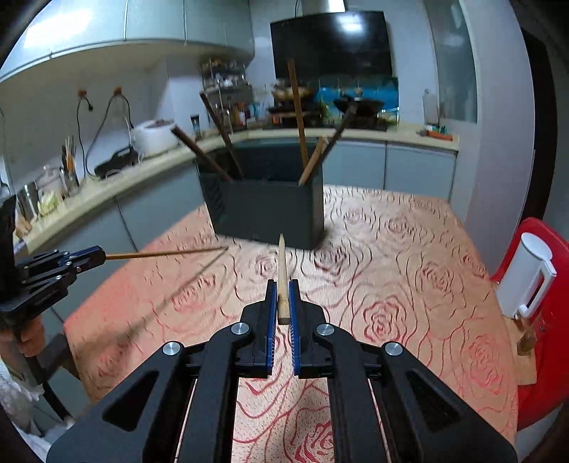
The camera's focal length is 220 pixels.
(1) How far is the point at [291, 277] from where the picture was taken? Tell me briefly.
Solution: It's roughly 30.5 centimeters from the lens.
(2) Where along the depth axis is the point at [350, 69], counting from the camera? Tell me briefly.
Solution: Its depth is about 111.8 centimeters.
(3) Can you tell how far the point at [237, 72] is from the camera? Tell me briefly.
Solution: Maybe 137.2 centimeters.
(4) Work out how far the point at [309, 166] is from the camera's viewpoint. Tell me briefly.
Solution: It's about 27.1 centimeters away.
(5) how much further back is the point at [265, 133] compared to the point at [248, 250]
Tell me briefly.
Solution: Something like 80.9 centimeters.
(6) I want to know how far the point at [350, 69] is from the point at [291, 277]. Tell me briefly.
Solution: About 148.7 centimeters.
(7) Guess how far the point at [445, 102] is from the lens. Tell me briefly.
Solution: It's 88.1 centimeters away.
